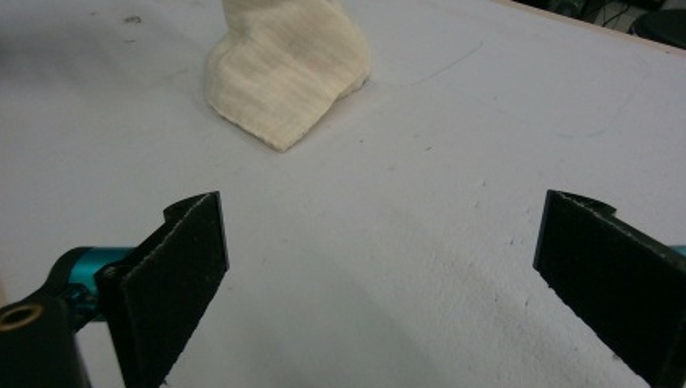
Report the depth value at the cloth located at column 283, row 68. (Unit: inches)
9.9 inches
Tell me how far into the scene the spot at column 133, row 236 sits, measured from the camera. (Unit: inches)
7.1 inches
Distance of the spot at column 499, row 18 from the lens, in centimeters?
37.7 centimeters
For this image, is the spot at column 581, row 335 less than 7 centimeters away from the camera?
no
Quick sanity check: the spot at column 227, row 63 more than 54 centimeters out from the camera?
no
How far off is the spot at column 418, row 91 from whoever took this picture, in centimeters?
27.7 centimeters
